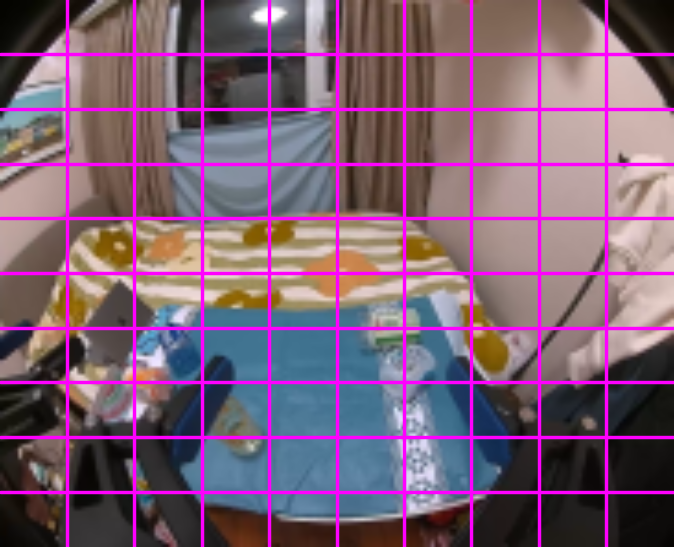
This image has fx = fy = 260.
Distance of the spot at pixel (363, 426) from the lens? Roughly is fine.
Approx. 334 mm.
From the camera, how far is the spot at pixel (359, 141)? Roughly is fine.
Approx. 1285 mm.
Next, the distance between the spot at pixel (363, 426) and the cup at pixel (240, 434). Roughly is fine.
Approx. 172 mm.
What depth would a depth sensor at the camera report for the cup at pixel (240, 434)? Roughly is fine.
Approx. 269 mm.
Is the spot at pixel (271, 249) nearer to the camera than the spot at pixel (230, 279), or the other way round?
The spot at pixel (230, 279).
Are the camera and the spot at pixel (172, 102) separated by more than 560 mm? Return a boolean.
True
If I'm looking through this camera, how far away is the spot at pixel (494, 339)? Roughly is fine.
Approx. 605 mm.
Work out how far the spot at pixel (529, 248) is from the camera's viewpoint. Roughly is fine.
Approx. 680 mm.
